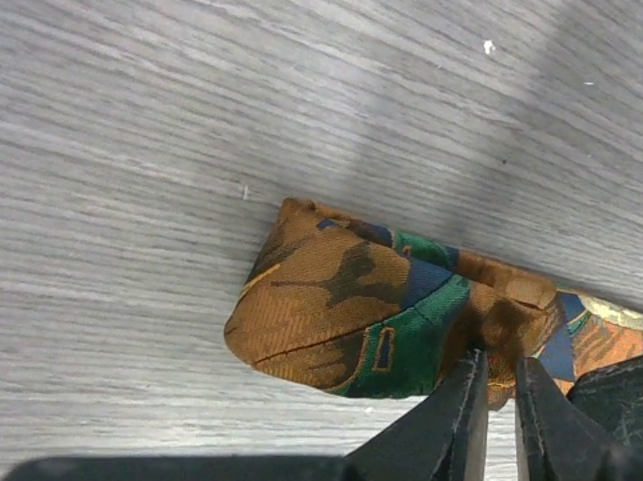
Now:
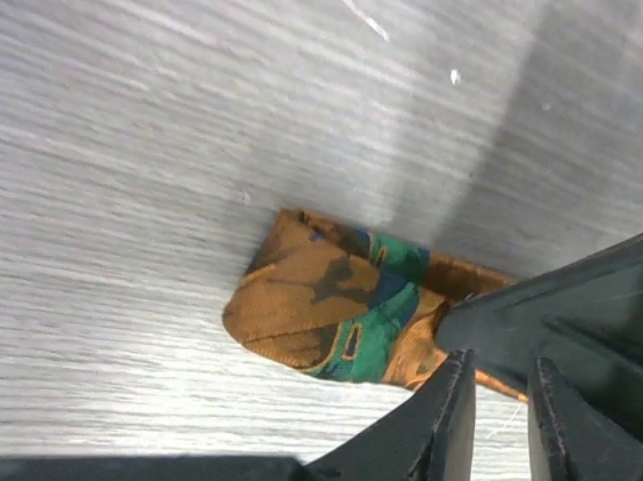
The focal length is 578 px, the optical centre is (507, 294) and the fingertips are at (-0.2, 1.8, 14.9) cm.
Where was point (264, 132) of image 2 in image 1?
[265, 111]
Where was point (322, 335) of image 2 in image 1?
[345, 344]
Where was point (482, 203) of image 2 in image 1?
[513, 194]
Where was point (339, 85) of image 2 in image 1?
[355, 55]
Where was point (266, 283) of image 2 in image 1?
[271, 287]
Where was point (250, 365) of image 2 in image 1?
[252, 387]
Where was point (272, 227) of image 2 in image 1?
[275, 223]
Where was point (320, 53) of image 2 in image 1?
[334, 16]
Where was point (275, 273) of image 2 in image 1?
[280, 274]
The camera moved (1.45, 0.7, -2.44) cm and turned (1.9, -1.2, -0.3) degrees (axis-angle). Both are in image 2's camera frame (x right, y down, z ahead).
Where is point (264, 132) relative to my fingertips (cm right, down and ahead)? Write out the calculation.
In image 1: (265, 111)
Lens distortion: small
Corrected for the turn = (265, 111) rotated by (-1.9, 1.2, 0.3) degrees = (282, 132)
Disparity in x = 282 − 264 = 18 px
Pixels from centre = 282 − 507 = -225 px
Depth = (focal length × move right − pixels from centre × move ahead) ÷ disparity = (578 × 1.45 − (-225) × (-2.44)) ÷ 18 = (838.1 − 549) ÷ 18 = 289.1 ÷ 18 = 16.1 cm
Right of the camera = (x − centre x) × depth ÷ focal length = (264 − 507) × 16.1 ÷ 578 = -6.8 cm
Down from the camera = (y − centre y) × depth ÷ focal length = (132 − 294) × 16.1 ÷ 578 = -4.5 cm
From the fingertips = (right, down, depth) − fingertips = (-6.8, -4.5, 16.1) − (-0.2, 1.8, 14.9) = (-6.6, -6.3, 1.2) cm
Is that point where the fingertips would close? no
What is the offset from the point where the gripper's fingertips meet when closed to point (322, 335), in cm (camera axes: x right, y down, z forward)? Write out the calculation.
In image 1: (345, 344)
Lens distortion: small
Corrected for the turn = (345, 344) rotated by (-1.9, 1.2, 0.3) degrees = (357, 362)
Disparity in x = 357 − 322 = 35 px
Pixels from centre = 357 − 507 = -150 px
Depth = (focal length × move right − pixels from centre × move ahead) ÷ disparity = (578 × 1.45 − (-150) × (-2.44)) ÷ 35 = (838.1 − 366) ÷ 35 = 472.1 ÷ 35 = 13.5 cm
Right of the camera = (x − centre x) × depth ÷ focal length = (322 − 507) × 13.5 ÷ 578 = -4.3 cm
Down from the camera = (y − centre y) × depth ÷ focal length = (335 − 294) × 13.5 ÷ 578 = 1.0 cm
From the fingertips = (right, down, depth) − fingertips = (-4.3, 1.0, 13.5) − (-0.2, 1.8, 14.9) = (-4.1, -0.8, -1.4) cm
Is that point where the fingertips would close? maybe
